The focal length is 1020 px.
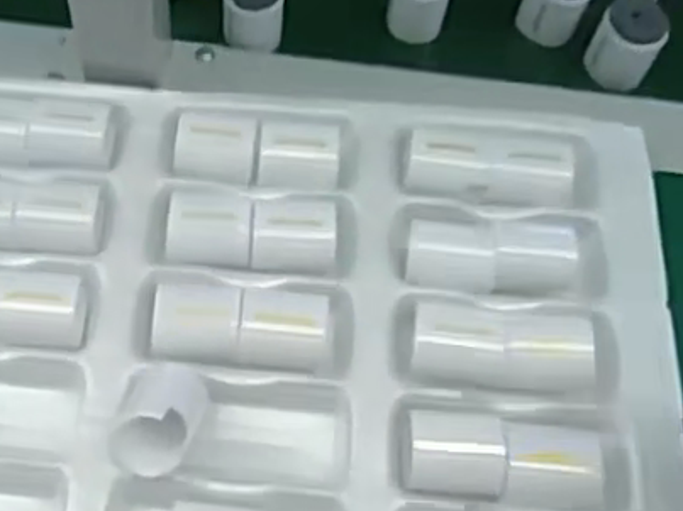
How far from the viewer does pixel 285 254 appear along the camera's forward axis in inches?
17.66

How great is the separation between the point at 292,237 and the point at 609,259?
137mm

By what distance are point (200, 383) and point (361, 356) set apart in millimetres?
68

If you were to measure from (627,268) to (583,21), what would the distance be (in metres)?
0.15

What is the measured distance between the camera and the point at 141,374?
42.2cm

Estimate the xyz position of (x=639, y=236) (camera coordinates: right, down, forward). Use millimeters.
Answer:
(127, -10, 469)

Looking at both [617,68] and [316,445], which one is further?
[617,68]

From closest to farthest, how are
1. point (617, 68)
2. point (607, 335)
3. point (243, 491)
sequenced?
1. point (243, 491)
2. point (607, 335)
3. point (617, 68)

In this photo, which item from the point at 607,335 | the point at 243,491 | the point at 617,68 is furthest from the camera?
the point at 617,68

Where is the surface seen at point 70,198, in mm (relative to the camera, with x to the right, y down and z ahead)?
(-119, -24, 436)

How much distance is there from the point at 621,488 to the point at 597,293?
0.08 metres

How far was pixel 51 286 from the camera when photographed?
16.76 inches

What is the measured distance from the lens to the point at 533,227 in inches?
17.86

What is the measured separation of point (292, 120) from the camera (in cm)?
46.5

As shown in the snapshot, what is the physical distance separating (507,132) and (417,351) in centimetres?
10.6

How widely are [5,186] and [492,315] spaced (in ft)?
0.71

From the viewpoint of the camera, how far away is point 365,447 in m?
0.42

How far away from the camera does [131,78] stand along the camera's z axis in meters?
0.48

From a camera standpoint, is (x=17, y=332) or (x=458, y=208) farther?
(x=458, y=208)

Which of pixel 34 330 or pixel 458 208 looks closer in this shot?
pixel 34 330

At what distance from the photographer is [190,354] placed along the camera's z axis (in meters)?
0.42

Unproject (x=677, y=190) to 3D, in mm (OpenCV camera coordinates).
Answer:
(205, -42, 669)

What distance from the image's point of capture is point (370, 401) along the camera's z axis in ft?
1.40
